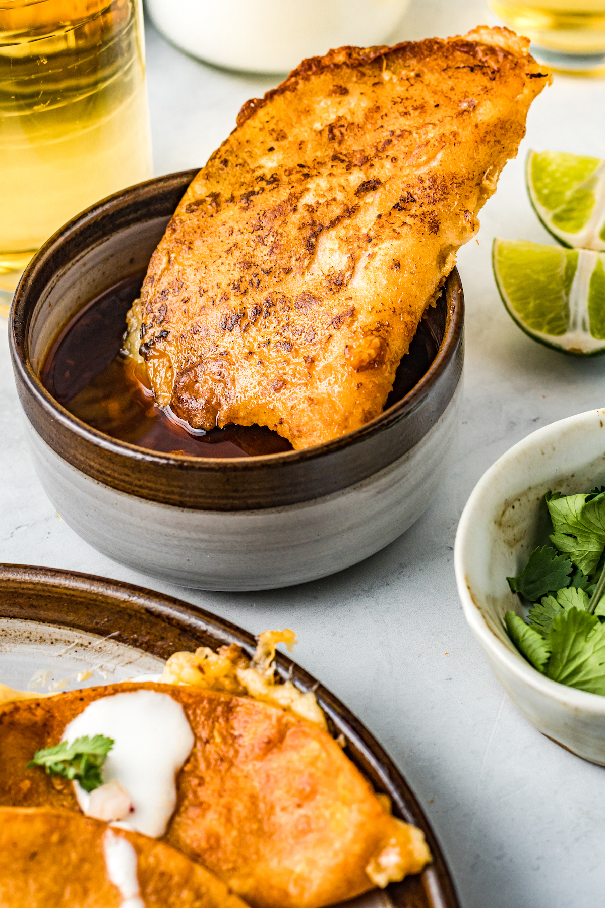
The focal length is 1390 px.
I'm wondering how far the cilantro leaf at [76, 760] is from the golden browned tortilla at [327, 231]. Answer in centimetres. Tell me briefly.

Roughly 16.0 cm in a straight line.

Measure how far the white sour cream drizzle at [139, 752] and the gray ceramic dipping bowl at [221, 494] are from each other. Answer in centimetres. Tell me briefly.

Roughly 6.4 cm.

Grasp planning: width of the white sour cream drizzle at [139, 752], in centimetres? Tell me briefly.

Somewhere near 3.2 cm.

How much does the cilantro leaf at [76, 760] measure along its longest side, in centimetres? Tell me briefly.

Probably 1.7 cm.

Looking at the picture, what's the actual width of the golden browned tortilla at [327, 231], in centimetres? Tell me briefly.

I'd say 7.2 cm.

